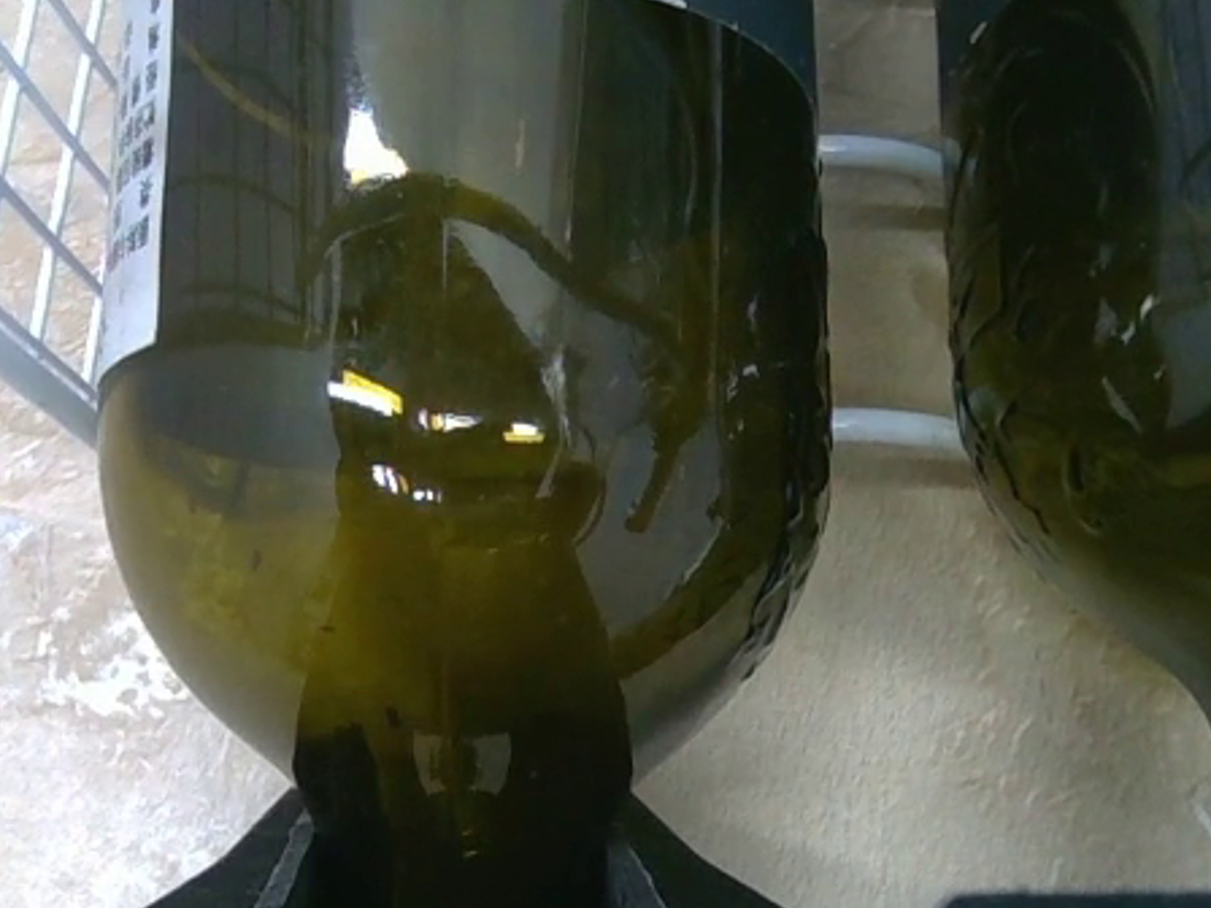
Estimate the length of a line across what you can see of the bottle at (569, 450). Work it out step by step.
Real size ≈ 6.8 cm
Edges: (101, 475), (827, 437)
Size in the image = √((827 − 101)² + (475 − 437)²) = 727 px
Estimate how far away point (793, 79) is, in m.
0.111
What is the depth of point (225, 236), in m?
0.099
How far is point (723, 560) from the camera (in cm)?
10.4
